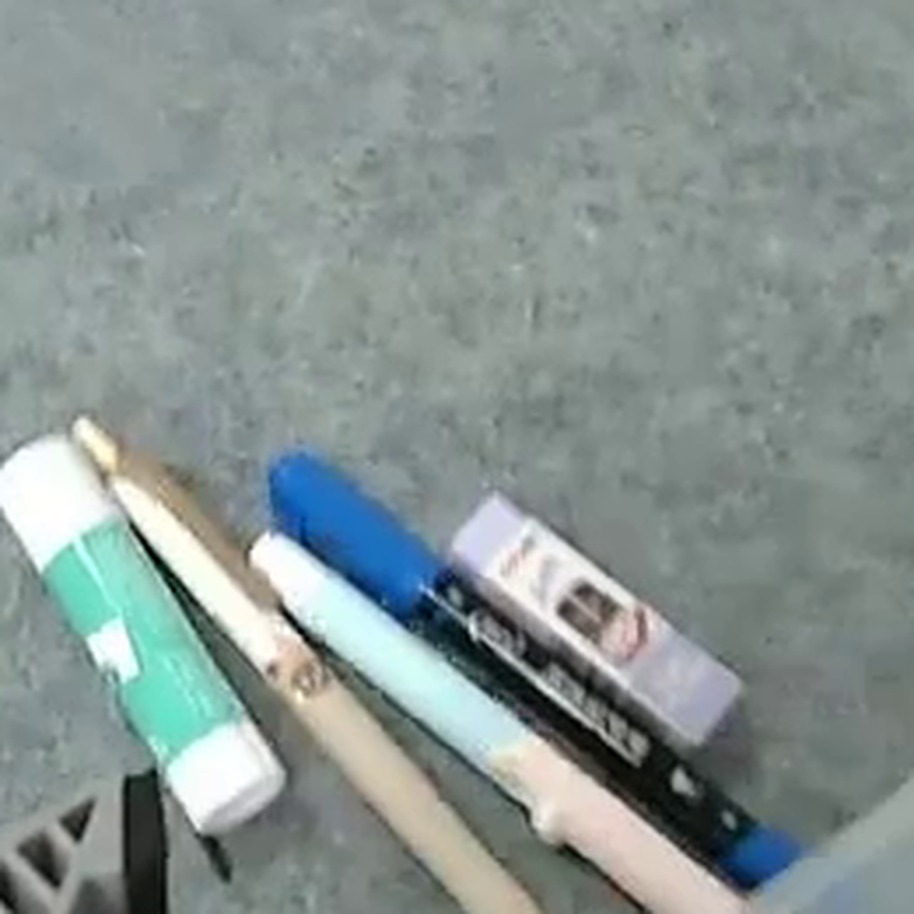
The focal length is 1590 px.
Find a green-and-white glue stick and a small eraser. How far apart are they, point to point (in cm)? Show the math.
Green-and-white glue stick: at (218, 768), depth ≈ 29.4 cm
Small eraser: at (506, 551), depth ≈ 31.5 cm
Offset across the image ≈ 6.9 cm
Depth offset = 31.5 − 29.4 = 2.1 cm
Distance = √(offset across the image² + depth offset²) = √(6.9² + 2.1²) = 7.2 cm
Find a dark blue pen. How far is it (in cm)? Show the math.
Position in the image: (320, 506)
Edge pixels: (271, 467), (777, 872)
Apparent size = √((777 − 271)² + (872 − 467)²) = 648 px
Actual size ≈ 12.5 cm
Distance = focal length × actual size ÷ apparent size = 1590 × 12.5 ÷ 648 = 30.7 cm
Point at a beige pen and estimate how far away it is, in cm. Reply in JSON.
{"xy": [180, 534], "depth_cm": 32.0}
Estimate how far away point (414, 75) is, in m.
0.382
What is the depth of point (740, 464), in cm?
34.1
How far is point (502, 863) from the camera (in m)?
0.304
